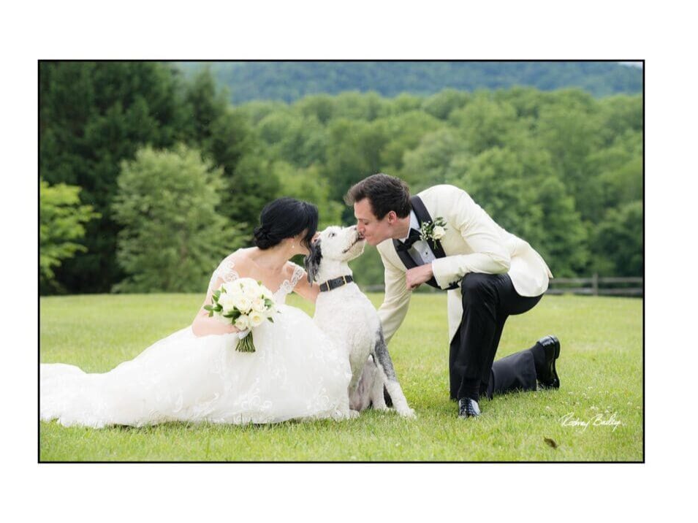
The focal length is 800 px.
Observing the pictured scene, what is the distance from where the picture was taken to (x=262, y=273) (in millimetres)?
6677

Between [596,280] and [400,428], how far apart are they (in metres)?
26.0

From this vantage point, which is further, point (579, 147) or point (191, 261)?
point (579, 147)

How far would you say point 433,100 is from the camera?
49.2 m

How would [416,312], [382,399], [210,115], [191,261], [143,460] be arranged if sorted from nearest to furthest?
[143,460] → [382,399] → [416,312] → [191,261] → [210,115]

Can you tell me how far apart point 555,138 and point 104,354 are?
38.3 meters

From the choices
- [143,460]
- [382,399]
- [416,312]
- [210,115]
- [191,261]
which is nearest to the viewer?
[143,460]

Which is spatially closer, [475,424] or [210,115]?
[475,424]

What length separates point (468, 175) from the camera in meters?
40.9

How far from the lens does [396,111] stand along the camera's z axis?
48.9 m

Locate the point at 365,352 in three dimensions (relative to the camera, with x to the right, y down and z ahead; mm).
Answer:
(129, 731, 6404)

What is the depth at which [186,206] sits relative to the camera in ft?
108

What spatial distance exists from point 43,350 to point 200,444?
6912 millimetres

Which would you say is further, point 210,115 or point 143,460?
point 210,115

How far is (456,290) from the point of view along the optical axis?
23.7 ft

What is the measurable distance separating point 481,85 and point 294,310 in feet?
155

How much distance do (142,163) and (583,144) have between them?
81.7ft

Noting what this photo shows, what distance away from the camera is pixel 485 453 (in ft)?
18.6

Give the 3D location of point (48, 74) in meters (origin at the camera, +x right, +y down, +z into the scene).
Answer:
(-13.55, -8.43, 35.84)

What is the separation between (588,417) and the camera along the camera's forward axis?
669 cm

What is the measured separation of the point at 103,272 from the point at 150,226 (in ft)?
11.2

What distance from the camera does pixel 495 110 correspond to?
46.1 meters

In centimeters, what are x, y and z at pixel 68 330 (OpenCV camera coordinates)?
(-518, 127, 1466)
